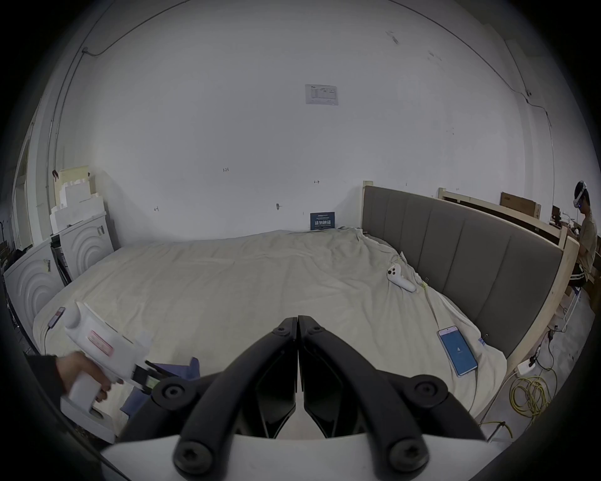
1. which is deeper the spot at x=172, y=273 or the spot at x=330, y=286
In terms of distance to the camera, between the spot at x=172, y=273 and the spot at x=330, y=286 the larger belongs to the spot at x=172, y=273.
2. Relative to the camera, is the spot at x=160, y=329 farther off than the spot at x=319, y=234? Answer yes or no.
no
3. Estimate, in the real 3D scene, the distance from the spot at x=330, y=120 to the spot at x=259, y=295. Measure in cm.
In the real scene, the spot at x=330, y=120 and the spot at x=259, y=295 are separated by 114.6 cm, point to point.
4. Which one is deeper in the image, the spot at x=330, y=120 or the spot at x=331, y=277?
Of the spot at x=331, y=277 and the spot at x=330, y=120, the more distant from the viewpoint is the spot at x=330, y=120.
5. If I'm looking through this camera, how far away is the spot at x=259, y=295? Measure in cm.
The range from the camera to the spot at x=259, y=295 is 56.2 cm.
